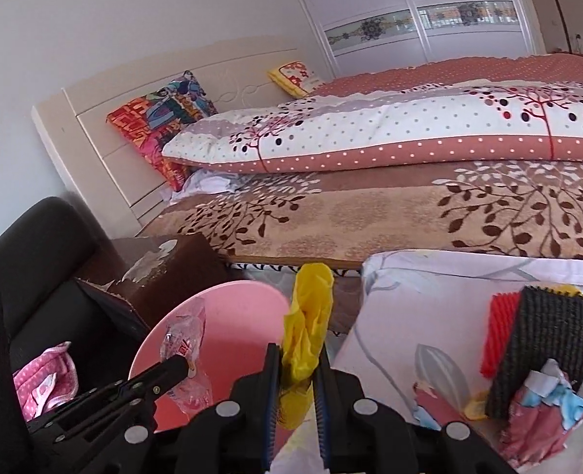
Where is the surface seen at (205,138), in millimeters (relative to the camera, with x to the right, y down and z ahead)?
(-240, -282, 788)

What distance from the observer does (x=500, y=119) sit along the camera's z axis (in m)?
0.394

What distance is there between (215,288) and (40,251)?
673 millimetres

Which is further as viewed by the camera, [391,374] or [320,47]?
[320,47]

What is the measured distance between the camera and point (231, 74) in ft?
4.333

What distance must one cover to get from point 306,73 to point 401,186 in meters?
1.412

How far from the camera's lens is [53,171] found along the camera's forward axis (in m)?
0.794

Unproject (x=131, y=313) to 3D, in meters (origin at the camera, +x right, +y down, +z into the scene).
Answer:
(-0.255, 0.114, 0.415)

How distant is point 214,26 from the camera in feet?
4.138

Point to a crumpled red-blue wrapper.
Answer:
(548, 409)

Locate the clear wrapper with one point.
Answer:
(185, 336)

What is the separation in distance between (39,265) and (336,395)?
917mm

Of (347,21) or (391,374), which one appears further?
(347,21)

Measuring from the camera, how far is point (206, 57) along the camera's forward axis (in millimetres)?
1206

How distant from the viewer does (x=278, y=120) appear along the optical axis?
725 mm

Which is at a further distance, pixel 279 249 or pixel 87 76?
pixel 87 76

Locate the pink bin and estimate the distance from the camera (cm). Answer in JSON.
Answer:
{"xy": [231, 331], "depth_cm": 41.4}

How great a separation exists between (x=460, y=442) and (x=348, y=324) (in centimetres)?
46.8

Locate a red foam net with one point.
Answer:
(501,331)

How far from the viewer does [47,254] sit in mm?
654

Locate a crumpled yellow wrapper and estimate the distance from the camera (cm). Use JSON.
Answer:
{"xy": [307, 321], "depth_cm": 9.9}

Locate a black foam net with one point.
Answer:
(543, 331)

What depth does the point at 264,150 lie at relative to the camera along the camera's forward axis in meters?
0.675
